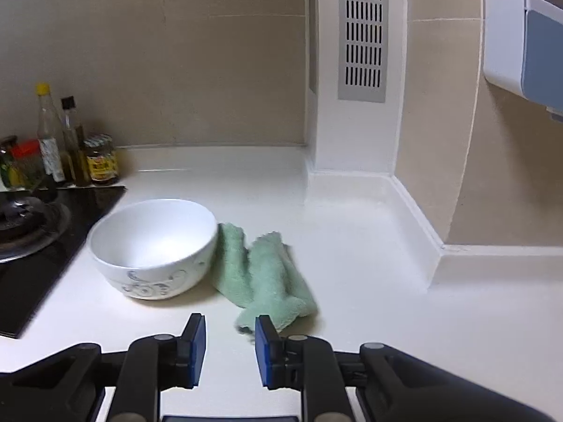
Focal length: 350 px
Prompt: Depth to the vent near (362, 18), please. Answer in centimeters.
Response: 43.5

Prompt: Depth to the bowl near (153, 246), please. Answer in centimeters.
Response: 42.9

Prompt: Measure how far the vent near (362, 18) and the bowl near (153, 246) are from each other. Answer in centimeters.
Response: 45.8

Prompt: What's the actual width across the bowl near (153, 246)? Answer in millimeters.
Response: 145

